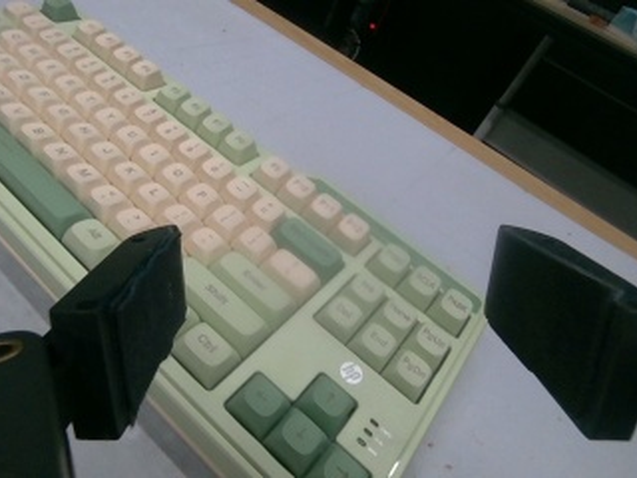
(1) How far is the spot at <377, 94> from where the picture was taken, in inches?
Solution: 19.7 in.
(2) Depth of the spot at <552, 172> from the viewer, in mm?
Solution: 1564 mm.
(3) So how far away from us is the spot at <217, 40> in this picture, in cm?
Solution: 42.8 cm.
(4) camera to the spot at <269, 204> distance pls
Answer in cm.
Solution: 22.5 cm.
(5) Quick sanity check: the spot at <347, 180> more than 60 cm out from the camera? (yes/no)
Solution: No.
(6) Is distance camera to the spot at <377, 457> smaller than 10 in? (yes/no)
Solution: Yes.
